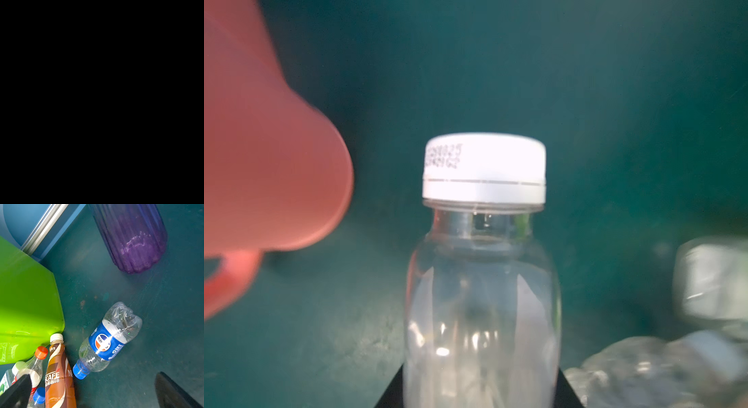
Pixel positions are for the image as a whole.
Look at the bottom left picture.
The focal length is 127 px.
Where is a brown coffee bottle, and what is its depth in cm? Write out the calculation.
Position in the image: (59, 384)
Opposite edges: (45, 379), (72, 379)
Size in pixels = 72 - 45 = 27 px
Actual size ≈ 5.7 cm
Depth = focal length · actual size / size in pixels = 127 · 5.7 / 27 = 26.8 cm
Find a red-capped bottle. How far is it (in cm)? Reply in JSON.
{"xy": [35, 366], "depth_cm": 32.1}
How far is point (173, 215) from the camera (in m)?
0.253
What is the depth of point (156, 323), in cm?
22.2
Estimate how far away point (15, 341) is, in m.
0.281
